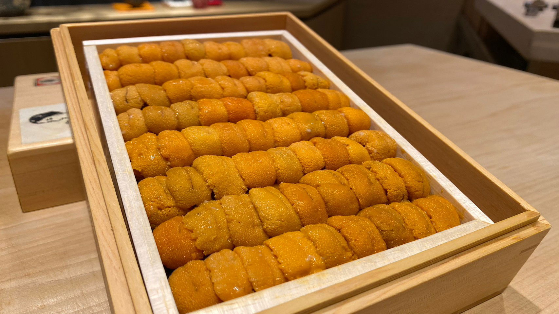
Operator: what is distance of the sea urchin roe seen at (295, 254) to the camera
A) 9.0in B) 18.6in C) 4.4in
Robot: A)
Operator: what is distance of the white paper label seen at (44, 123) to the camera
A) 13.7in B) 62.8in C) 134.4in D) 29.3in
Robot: A)
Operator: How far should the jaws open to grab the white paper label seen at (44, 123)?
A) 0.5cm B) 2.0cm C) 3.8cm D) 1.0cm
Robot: C)
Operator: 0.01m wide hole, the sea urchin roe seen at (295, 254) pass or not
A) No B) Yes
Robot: A)
